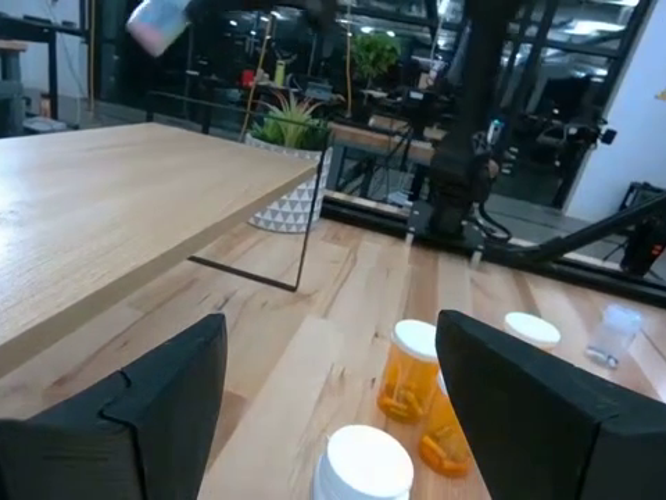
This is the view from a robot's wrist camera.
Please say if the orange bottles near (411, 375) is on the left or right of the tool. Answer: Right
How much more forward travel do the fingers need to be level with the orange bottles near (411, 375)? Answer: 0.179 m
